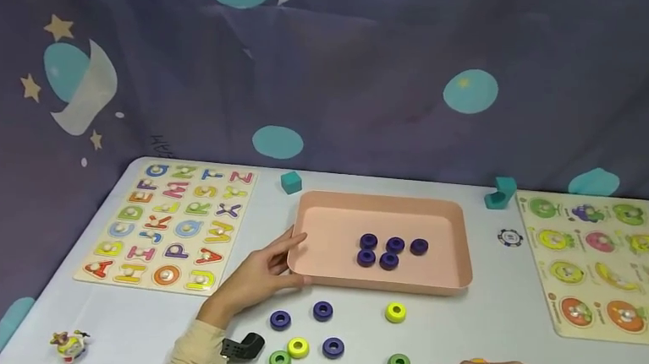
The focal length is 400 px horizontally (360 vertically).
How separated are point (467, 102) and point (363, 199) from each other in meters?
0.23

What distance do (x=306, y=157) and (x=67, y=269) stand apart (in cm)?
44.7

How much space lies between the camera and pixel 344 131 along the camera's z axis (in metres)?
0.70

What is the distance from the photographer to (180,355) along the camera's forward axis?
1.420ft

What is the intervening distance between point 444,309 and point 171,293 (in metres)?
0.40

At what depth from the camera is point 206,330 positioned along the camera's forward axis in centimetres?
45.4

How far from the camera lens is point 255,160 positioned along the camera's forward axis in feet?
2.51

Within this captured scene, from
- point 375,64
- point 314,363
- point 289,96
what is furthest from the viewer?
point 289,96

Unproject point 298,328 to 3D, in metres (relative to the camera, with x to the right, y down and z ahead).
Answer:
(-0.037, 0.229, 0.531)

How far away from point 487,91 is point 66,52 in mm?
613

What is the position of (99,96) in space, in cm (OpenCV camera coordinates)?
(-36.1, -15.1, 65.4)

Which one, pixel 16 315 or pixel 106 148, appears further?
pixel 106 148

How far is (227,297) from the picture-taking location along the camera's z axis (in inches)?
19.28

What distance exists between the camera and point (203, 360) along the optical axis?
431mm

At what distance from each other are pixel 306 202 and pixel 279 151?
122 millimetres

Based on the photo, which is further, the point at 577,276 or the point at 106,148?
the point at 106,148

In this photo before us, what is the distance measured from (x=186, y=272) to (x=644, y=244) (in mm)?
729

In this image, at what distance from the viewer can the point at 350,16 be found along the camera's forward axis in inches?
20.71

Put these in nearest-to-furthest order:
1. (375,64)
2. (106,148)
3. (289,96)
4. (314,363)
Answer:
(314,363) → (375,64) → (289,96) → (106,148)

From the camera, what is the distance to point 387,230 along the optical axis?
64.6cm

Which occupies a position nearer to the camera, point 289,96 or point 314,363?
point 314,363

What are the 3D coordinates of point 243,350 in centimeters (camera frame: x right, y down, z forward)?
(-10.2, 23.6, 47.1)

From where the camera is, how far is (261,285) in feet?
1.68
